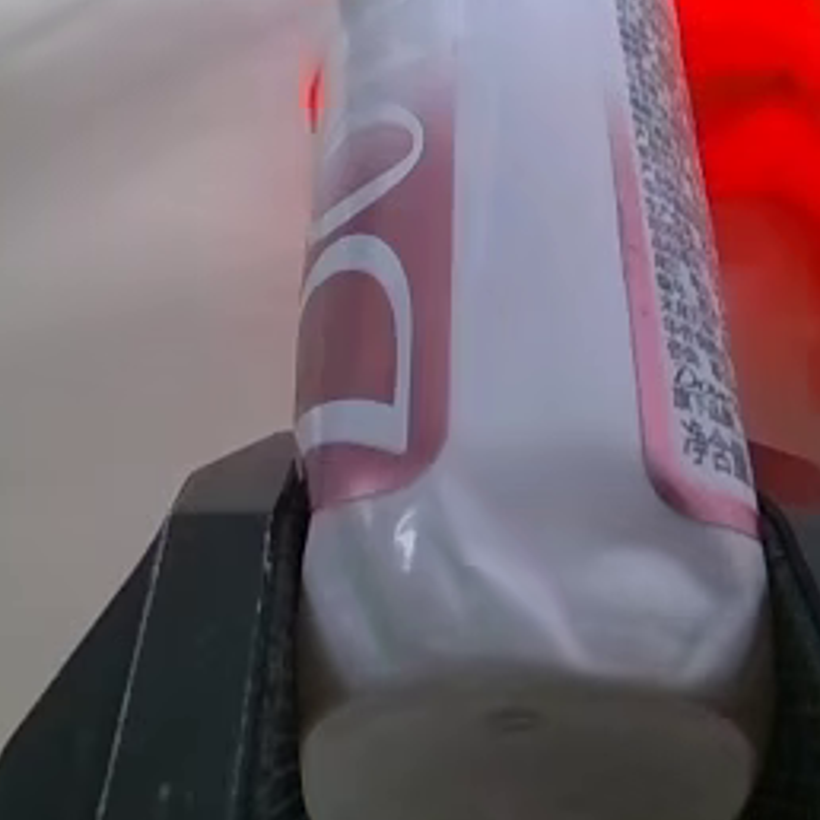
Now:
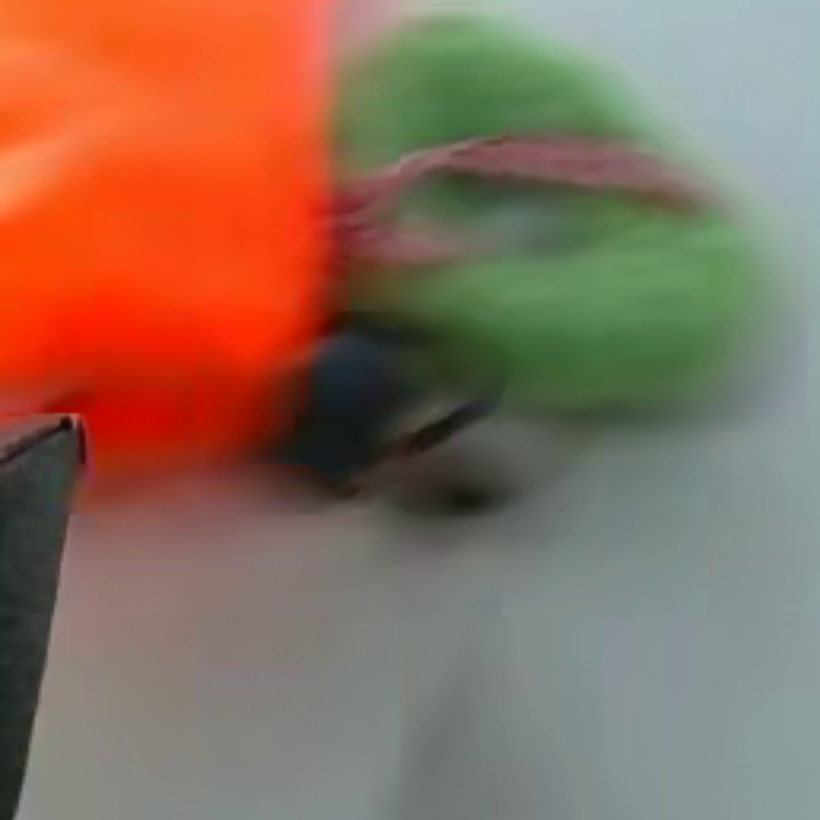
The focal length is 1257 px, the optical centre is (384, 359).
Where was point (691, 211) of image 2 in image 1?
out of view
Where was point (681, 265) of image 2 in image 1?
out of view
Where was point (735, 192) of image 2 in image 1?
out of view
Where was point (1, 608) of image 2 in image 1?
on the gripper
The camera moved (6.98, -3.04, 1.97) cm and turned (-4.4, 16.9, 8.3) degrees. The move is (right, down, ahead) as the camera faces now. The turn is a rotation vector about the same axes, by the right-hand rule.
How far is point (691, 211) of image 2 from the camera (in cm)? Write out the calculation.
In image 1: out of view, so can't triangulate
Depth ≈ 18.5 cm
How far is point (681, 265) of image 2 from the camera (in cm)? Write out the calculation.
In image 1: out of view, so can't triangulate
Depth ≈ 17.8 cm
